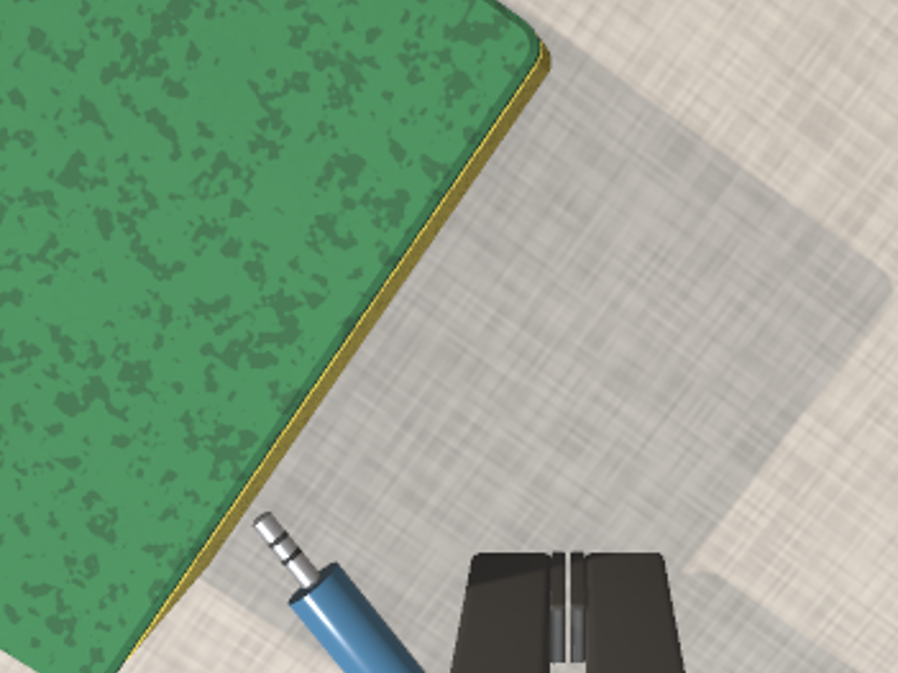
- how far is the hand from the sponge at (167,188) at the finger tips
Use centimeters. Round it. Write numbers in words.
- Nine centimetres.
- So is the spot at (860,62) closer to the fingertips, or the spot at (303,446)?
- The spot at (303,446).
- Give me the in-plane correction for aiming the gripper at the plug at (356,635). Use centimeters. Round it. Write numbers in words.
- Left three centimetres, down one centimetre.
